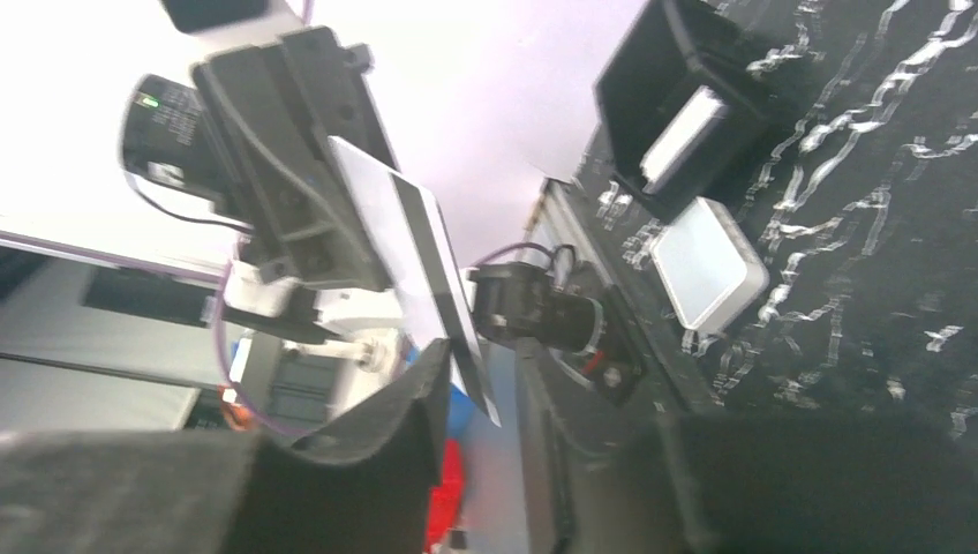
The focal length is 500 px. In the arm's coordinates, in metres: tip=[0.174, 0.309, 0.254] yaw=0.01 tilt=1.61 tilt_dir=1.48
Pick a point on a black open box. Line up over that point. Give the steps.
Black open box: at (692, 115)
Going straight down, the gripper lands: right of the picture
Offset right in the picture ≈ 0.009 m (measured in the arm's xy plane; from this camera angle, the point appears left of the landing spot)
Offset up in the picture ≈ 0.276 m
Picture right, in the arm's axes = (cos(yaw), sin(yaw)) = (cos(0.01), sin(0.01)) = (1.000, 0.010)
Picture up, in the arm's axes = (-sin(yaw), cos(yaw)) = (-0.010, 1.000)
Move = offset right × picture right + offset up × picture up = 0.009 × (1.000, 0.010) + 0.276 × (-0.010, 1.000) = (0.006, 0.276) m
New position = tip + move = (0.174, 0.309) + (0.006, 0.276) = (0.180, 0.585) m
Length of the move = √(0.006² + 0.276²) = 0.276 m
Lined up before moving (within 0.02 m)? 0.276 ≥ 0.02, so no
